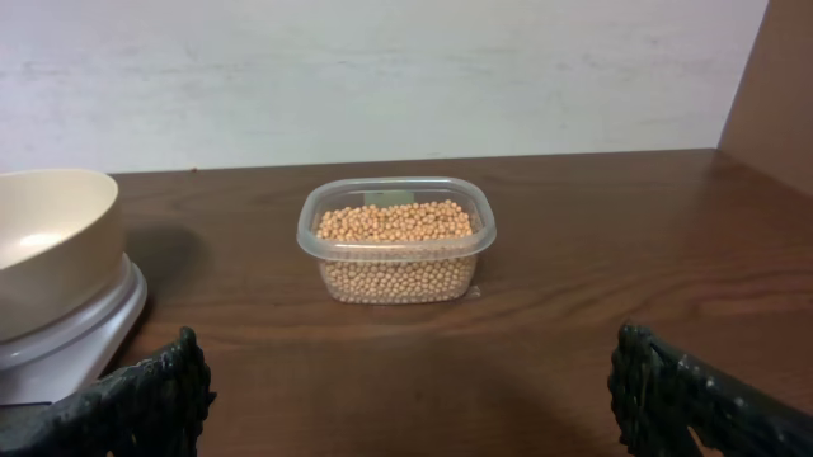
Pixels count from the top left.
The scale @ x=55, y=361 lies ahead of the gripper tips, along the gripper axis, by 0.139 meters.
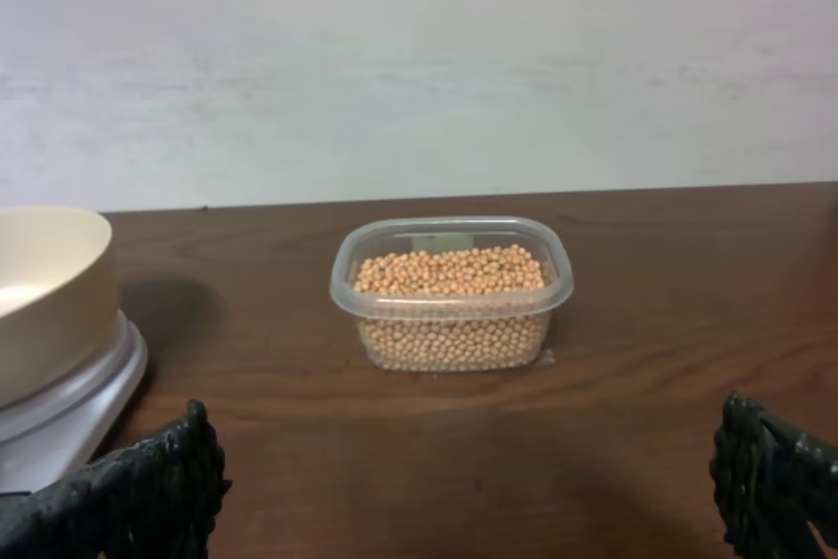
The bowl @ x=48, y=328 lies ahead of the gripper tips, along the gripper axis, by 0.155 meters.
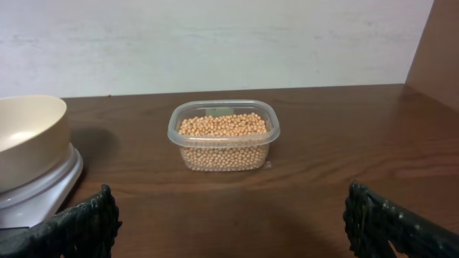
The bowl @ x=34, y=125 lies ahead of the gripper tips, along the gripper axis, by 0.247 meters.
